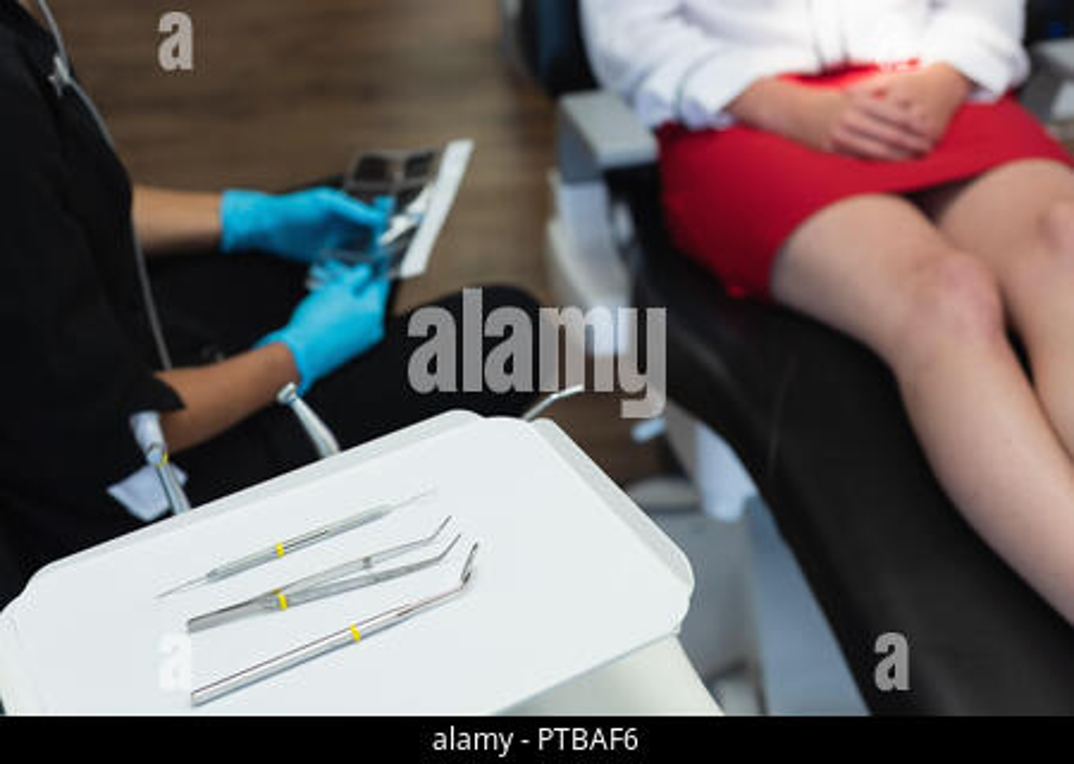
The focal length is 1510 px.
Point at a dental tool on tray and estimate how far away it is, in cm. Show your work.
Position in the image: (332, 641)
Edge pixels: (192, 703), (471, 576)
Size in the image = √((471 - 192)² + (703 - 576)²) = 307 px
Physical size ≈ 16.9 cm
Depth = focal length × physical size / size in the image = 1510 × 16.9 / 307 = 83.1 cm
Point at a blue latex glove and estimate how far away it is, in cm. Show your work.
Position in the image: (299, 223)
Edge pixels: (220, 223), (390, 218)
Size in the image = √((390 - 220)² + (223 - 218)²) = 170 px
Physical size ≈ 16.6 cm
Depth = focal length × physical size / size in the image = 1510 × 16.6 / 170 = 147.4 cm
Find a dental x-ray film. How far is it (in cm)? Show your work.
Position in the image: (411, 201)
Edge pixels: (380, 261), (430, 149)
Size in the image = √((430 - 380)² + (261 - 149)²) = 123 px
Physical size ≈ 11.4 cm
Depth = focal length × physical size / size in the image = 1510 × 11.4 / 123 = 140.0 cm
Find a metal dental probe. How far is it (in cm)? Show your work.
Position in the image: (294, 545)
Edge pixels: (158, 598), (430, 493)
Size in the image = √((430 - 158)² + (598 - 493)²) = 292 px
Physical size ≈ 16.7 cm
Depth = focal length × physical size / size in the image = 1510 × 16.7 / 292 = 86.4 cm
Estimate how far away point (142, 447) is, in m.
1.107
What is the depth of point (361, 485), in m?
0.894
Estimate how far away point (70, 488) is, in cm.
110.7
